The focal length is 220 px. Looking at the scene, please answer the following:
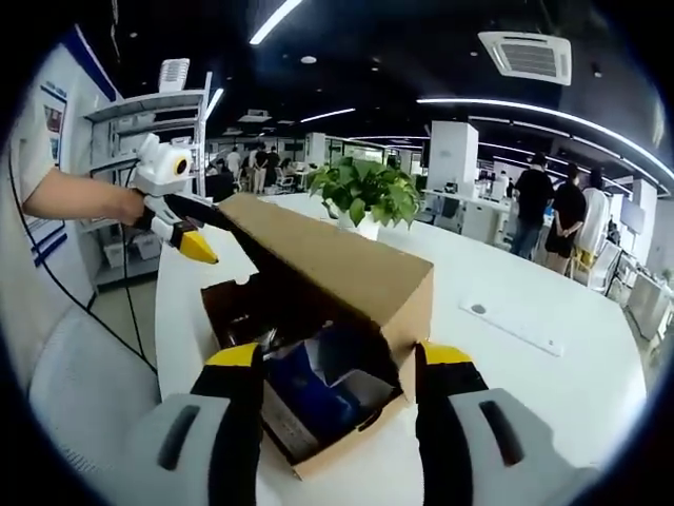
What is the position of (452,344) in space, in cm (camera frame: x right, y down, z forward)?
(20.6, 17.0, 33.2)

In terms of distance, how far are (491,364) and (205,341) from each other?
19.27 inches

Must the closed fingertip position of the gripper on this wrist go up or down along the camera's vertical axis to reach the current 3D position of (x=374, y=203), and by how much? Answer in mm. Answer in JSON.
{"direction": "up", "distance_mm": 191}

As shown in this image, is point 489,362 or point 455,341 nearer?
point 489,362

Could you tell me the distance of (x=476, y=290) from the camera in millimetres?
502

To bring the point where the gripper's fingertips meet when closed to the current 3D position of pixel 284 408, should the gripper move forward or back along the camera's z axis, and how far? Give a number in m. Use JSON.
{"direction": "forward", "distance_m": 0.040}

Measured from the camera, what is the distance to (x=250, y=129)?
18.649 ft

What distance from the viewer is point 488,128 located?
159.52 inches

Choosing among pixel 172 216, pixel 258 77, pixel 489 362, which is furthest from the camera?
pixel 258 77

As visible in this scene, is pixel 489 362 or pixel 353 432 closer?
pixel 353 432

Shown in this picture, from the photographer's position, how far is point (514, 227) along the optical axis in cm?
216.7

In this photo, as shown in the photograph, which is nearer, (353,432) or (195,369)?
(353,432)

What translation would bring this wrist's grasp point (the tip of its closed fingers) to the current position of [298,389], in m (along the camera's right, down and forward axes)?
(-0.049, 0.083, 0.057)

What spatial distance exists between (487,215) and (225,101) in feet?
18.617

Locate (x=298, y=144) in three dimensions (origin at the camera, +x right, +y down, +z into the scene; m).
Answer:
(-1.161, -3.147, 6.135)

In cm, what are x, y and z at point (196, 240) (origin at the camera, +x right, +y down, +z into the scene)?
(-14.2, -0.8, 19.2)

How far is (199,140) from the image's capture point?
1.621 m

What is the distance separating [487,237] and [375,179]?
106.89 inches

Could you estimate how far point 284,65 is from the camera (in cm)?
259.0

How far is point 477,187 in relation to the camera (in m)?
3.191

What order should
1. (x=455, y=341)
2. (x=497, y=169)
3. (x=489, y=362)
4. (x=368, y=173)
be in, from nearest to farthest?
(x=489, y=362)
(x=455, y=341)
(x=368, y=173)
(x=497, y=169)

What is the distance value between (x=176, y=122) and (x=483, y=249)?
12.129 ft

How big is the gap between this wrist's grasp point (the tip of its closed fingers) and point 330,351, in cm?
10.7

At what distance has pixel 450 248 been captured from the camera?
79.1cm

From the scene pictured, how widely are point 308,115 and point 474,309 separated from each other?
20.657 ft

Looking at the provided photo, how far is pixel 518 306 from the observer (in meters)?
0.418

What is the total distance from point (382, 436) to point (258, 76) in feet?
14.701
